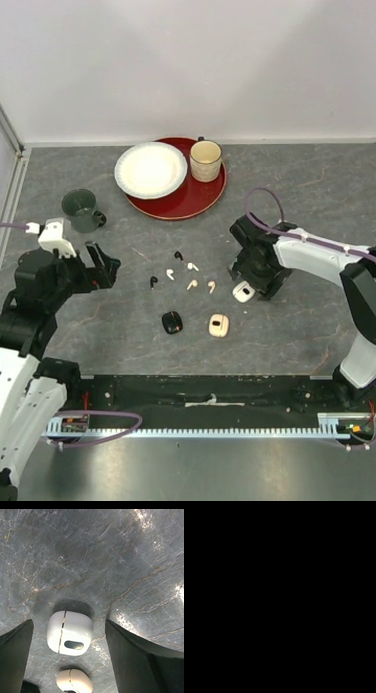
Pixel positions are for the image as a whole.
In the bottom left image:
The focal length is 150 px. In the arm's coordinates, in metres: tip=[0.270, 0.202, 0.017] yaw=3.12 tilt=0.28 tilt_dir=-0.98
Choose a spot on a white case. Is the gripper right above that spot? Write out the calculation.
White case: pixel (70, 633)
Spot straight below the gripper: (69, 622)
Gap right in the image: about 0.004 m
Gap up in the image: about 0.002 m
Image right, in the arm's axes = (cos(yaw), sin(yaw)) = (cos(3.12), sin(3.12)) = (-1.000, 0.022)
Image up, in the arm's axes = (-sin(yaw), cos(yaw)) = (-0.022, -1.000)
Move = gap right * image right + gap up * image up = 0.004 * (-1.000, 0.022) + 0.002 * (-0.022, -1.000) = (-0.004, -0.002) m
New position = tip + move = (0.270, 0.202) + (-0.004, -0.002) = (0.266, 0.200) m
Distance to move = sqrt((-0.004)^2 + (-0.002)^2) = 0.004 m
Lined up (within 0.02 m)? 0.004 < 0.02, so yes
